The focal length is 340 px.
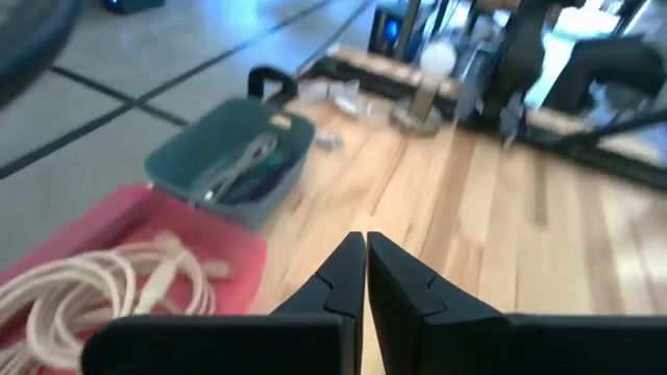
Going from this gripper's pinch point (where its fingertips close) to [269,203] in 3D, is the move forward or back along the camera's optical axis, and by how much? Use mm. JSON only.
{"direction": "forward", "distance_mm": 318}

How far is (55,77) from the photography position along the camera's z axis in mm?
2184

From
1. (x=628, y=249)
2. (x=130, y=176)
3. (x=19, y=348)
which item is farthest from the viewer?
(x=130, y=176)

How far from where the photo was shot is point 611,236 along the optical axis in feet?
1.679

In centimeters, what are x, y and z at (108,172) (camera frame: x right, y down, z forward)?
(-112.7, -9.3, 166.1)

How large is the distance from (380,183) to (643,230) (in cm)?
42.5

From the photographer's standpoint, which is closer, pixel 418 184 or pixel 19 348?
pixel 19 348

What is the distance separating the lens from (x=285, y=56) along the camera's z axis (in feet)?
9.224

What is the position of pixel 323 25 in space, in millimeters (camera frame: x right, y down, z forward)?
(-123, -1673, 3395)

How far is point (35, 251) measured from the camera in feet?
1.039

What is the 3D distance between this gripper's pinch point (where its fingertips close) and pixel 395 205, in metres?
0.401

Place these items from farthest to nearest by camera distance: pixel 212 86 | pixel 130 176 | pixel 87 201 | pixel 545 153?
pixel 212 86 → pixel 130 176 → pixel 87 201 → pixel 545 153

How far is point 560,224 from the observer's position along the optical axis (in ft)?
1.700

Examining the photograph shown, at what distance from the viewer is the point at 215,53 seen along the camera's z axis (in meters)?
2.698

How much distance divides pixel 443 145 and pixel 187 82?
7.242 ft

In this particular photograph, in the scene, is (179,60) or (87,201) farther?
(179,60)

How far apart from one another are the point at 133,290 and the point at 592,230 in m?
0.614

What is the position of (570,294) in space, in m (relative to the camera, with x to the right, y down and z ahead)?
(0.301, 0.133, 0.428)

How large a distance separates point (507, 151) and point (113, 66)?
2707mm

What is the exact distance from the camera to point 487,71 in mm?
607

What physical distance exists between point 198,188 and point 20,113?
2205mm

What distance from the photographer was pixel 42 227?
4.589 feet

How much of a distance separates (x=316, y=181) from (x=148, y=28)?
3.152 metres

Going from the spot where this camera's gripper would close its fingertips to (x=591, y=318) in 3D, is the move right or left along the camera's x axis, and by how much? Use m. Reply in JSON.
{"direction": "right", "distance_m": 0.017}

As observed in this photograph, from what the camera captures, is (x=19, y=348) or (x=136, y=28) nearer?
(x=19, y=348)

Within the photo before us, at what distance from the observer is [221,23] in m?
3.131

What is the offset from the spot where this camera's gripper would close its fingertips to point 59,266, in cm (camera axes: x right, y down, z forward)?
(-26.2, 5.0, 19.5)
